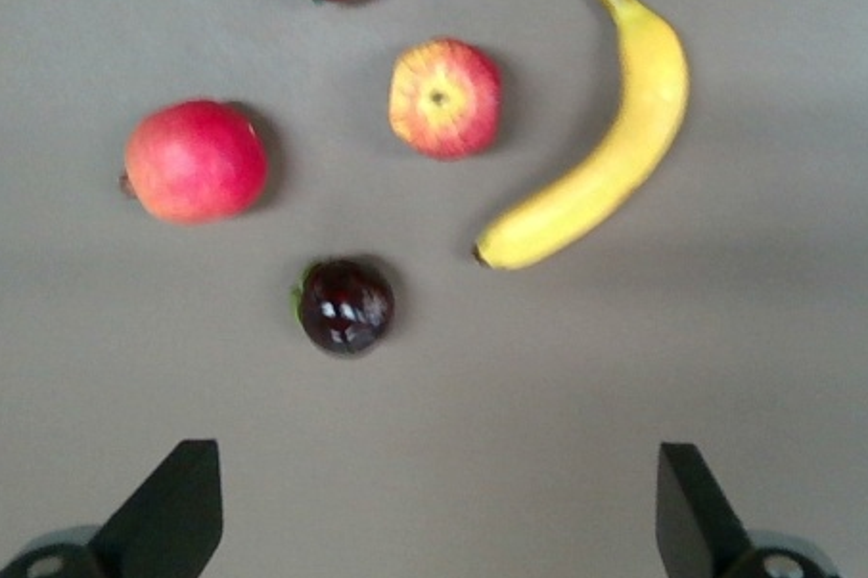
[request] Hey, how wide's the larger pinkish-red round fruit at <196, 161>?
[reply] It measures about 8.1 centimeters.
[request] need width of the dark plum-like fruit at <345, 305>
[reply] Approximately 5.8 centimeters.
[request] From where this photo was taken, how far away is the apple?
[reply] Somewhere near 41.4 centimeters.
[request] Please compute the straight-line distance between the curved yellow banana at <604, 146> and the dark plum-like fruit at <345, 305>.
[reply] Best guess: 18.3 centimeters.
